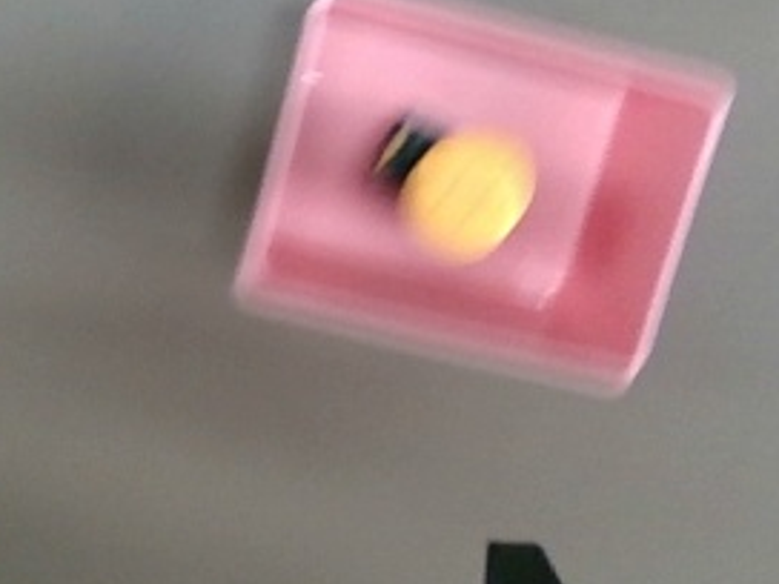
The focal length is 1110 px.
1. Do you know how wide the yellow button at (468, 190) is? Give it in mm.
From the image, the width of the yellow button at (468, 190) is estimated at 45 millimeters.
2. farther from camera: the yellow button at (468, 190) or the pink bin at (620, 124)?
Between the yellow button at (468, 190) and the pink bin at (620, 124), the greater distance from the camera belongs to the pink bin.
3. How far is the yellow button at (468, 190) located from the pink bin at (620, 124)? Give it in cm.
From the yellow button at (468, 190) to the pink bin at (620, 124) it is 10.2 centimeters.
